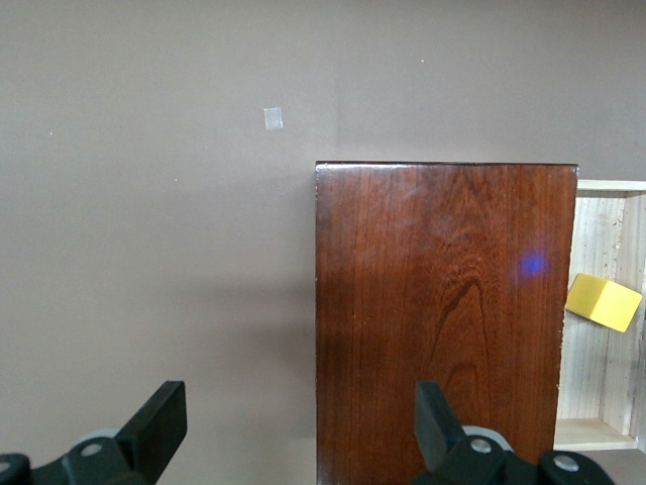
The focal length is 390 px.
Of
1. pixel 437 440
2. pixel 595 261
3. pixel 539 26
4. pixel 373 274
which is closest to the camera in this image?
pixel 437 440

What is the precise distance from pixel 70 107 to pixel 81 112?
0.054 feet

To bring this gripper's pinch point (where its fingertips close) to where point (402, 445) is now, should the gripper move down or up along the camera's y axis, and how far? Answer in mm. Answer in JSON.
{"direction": "down", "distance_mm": 146}

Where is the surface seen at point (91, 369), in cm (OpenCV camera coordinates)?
(-36.2, 18.9, 59.8)

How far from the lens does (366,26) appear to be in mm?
552

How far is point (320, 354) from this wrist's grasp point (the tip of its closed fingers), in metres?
0.232

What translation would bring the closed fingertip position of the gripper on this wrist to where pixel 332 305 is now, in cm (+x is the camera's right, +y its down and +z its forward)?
(1.7, -0.5, 22.1)

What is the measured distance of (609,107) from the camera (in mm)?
580

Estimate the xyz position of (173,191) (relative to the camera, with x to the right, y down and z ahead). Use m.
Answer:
(-0.223, -0.081, 0.569)

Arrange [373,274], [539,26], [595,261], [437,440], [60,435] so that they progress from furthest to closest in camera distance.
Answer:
[60,435], [539,26], [595,261], [373,274], [437,440]

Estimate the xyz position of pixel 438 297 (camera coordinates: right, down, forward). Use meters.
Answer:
(0.112, 0.050, 0.389)

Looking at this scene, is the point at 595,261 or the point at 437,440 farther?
the point at 595,261

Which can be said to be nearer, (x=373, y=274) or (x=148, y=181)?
(x=373, y=274)

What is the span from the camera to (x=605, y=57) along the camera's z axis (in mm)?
571

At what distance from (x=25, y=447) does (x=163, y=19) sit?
2.223ft

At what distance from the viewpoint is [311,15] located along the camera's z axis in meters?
0.546

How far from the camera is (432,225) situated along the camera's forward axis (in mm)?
380

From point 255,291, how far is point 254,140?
222 mm

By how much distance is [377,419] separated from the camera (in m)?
0.404

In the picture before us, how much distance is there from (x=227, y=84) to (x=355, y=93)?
18.3cm

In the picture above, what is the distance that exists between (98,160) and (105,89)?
99mm

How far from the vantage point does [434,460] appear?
0.123 meters

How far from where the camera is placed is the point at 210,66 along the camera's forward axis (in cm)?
54.9

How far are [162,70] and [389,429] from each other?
1.801 feet

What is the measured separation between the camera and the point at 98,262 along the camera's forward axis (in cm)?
57.8

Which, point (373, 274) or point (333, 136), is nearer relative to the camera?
point (373, 274)

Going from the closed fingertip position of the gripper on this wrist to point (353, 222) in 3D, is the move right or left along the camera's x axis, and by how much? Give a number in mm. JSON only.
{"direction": "right", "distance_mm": 37}
